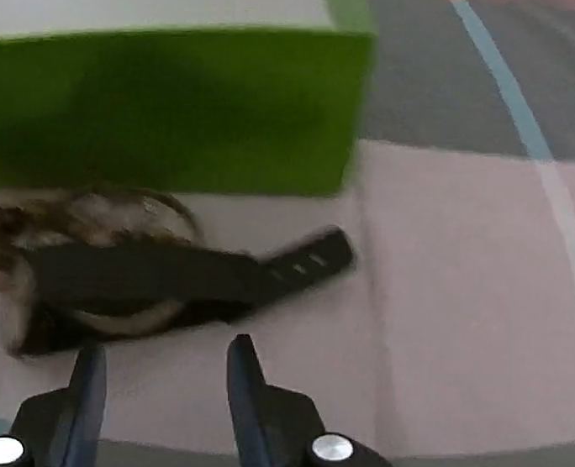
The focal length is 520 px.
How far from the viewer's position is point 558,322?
18.1cm

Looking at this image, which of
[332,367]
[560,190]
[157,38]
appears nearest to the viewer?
[157,38]

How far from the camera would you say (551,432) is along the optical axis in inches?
6.07

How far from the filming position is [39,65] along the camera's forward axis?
0.14 metres

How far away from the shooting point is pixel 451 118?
0.24 metres

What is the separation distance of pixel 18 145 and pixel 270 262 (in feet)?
0.33

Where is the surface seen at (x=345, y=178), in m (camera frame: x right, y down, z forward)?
(0.022, -0.021, 0.196)

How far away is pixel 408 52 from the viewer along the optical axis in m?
0.28

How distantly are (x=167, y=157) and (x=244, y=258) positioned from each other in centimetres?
4.8

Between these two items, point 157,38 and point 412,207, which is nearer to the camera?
point 157,38

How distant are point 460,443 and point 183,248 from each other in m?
0.11

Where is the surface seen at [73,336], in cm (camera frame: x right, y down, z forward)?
(-6.7, 3.3, 15.2)

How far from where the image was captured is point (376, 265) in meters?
0.19

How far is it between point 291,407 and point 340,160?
11.2 centimetres

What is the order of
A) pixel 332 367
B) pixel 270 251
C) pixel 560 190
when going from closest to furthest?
pixel 332 367 < pixel 270 251 < pixel 560 190

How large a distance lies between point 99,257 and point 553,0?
38.6 centimetres

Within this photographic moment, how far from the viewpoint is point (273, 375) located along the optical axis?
0.524 feet

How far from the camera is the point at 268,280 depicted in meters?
0.17

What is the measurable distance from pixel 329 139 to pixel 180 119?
0.169ft

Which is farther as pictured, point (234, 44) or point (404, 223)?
point (404, 223)

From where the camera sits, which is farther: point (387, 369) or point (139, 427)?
point (387, 369)

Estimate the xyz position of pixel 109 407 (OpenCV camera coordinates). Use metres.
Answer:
(-0.053, 0.054, 0.146)

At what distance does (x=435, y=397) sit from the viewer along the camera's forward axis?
0.16m
